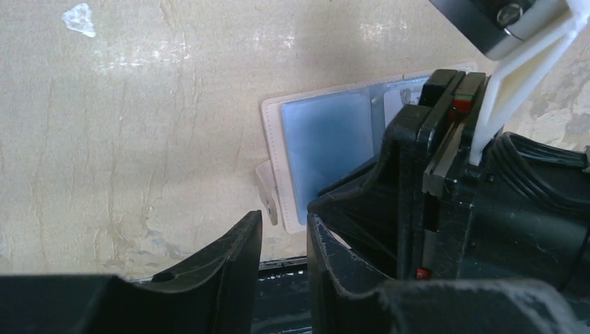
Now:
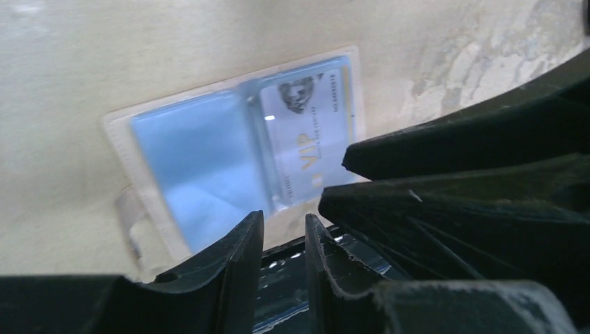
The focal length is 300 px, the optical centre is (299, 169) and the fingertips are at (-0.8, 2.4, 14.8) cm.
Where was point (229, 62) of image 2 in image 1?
[362, 68]
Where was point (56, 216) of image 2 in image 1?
[214, 174]
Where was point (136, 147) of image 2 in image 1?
[280, 129]
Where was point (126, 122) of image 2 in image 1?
[278, 107]
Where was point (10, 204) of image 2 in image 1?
[190, 159]
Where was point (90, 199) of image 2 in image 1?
[239, 165]
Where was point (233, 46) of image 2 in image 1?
[366, 56]
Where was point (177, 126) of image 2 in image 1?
[312, 115]
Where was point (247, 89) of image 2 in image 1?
[372, 91]
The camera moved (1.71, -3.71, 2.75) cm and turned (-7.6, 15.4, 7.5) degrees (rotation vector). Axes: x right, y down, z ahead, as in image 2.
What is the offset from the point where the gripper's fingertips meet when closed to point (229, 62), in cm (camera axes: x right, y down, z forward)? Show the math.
Match in image 1: (362, 68)
Lens distortion: small
Corrected for the turn = (362, 68) rotated by (7.6, -15.4, -7.5) degrees = (265, 21)
Disparity in y = 21 − 62 = -41 px
Pixels from centre = 21 − 169 = -148 px
Depth = (focal length × move down − pixels from centre × move ahead) / disparity = (300 × (-3.71) − (-148) × 2.75) / (-41) = (-1113 − (-407)) / (-41) = -706 / (-41) = 17.2 cm
Right of the camera = (x − centre x) × depth / focal length = (229 − 299) × 17.2 / 300 = -4.0 cm
Down from the camera = (y − centre y) × depth / focal length = (62 − 169) × 17.2 / 300 = -6.1 cm
Offset = (right, down, depth) − fingertips = (-4.0, -6.1, 17.2) − (-0.8, 2.4, 14.8) = (-3.2, -8.5, 2.4) cm
Between the fingers? no
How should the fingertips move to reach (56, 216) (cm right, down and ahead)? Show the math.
Match in image 1: (214, 174)
Lens distortion: small
Corrected for the turn = (214, 174) rotated by (7.6, -15.4, -7.5) degrees = (116, 150)
Disparity in y = 150 − 216 = -66 px
Pixels from centre = 150 − 169 = -19 px
Depth = (focal length × move down − pixels from centre × move ahead) / disparity = (300 × (-3.71) − (-19) × 2.75) / (-66) = (-1113 − (-52.25)) / (-66) = -1060.75 / (-66) = 16.1 cm
Right of the camera ≈ -13.3 cm
Down from the camera ≈ 2.5 cm
Offset = (right, down, depth) − fingertips = (-13.3, 2.5, 16.1) − (-0.8, 2.4, 14.8) = (-12.5, 0.1, 1.3) cm
Between the fingers? no
